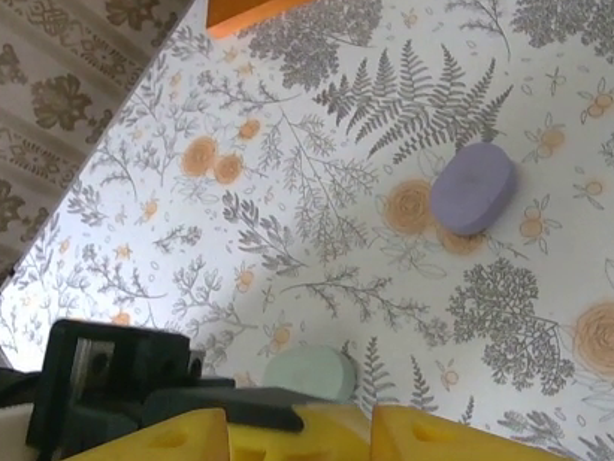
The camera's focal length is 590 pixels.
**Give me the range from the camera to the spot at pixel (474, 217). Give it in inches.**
About 13.9 in.

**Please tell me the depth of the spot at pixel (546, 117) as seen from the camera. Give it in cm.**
About 37.7 cm.

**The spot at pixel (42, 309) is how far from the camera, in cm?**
About 57.0 cm.

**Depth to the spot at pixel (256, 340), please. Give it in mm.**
About 432 mm.

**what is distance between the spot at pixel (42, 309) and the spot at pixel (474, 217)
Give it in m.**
About 0.430 m.

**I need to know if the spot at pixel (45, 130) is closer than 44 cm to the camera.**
No.

